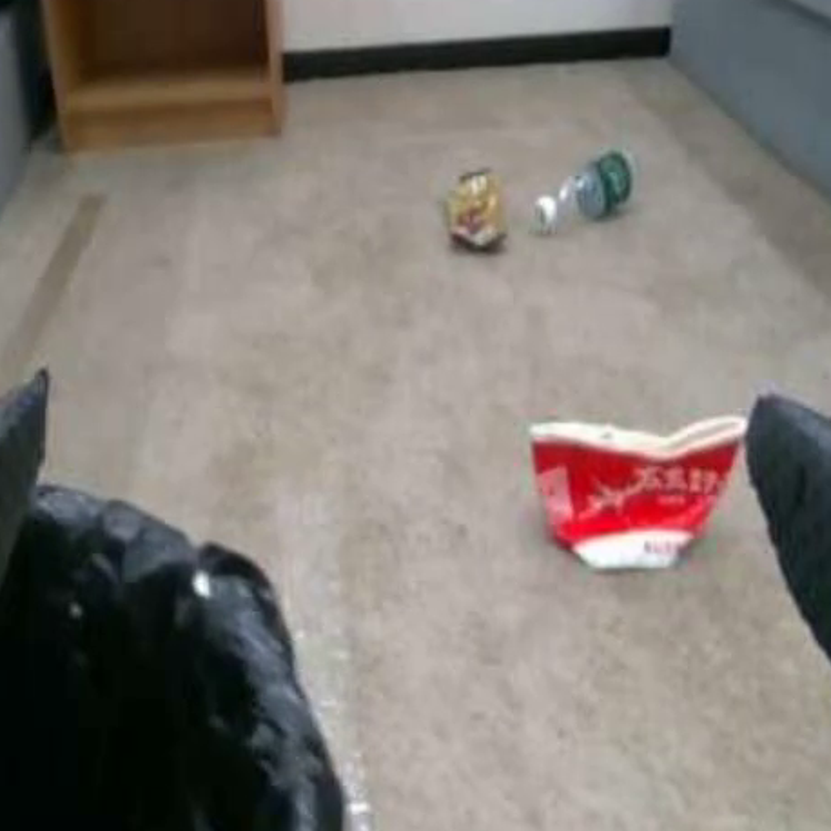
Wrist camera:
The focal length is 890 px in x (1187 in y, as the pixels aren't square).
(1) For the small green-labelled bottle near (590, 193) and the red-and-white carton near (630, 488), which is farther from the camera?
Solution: the small green-labelled bottle
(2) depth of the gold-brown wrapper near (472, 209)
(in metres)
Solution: 1.251 metres
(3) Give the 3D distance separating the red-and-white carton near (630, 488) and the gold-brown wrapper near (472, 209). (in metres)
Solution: 0.612 metres
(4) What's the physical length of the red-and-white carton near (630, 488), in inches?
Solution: 5.8 inches
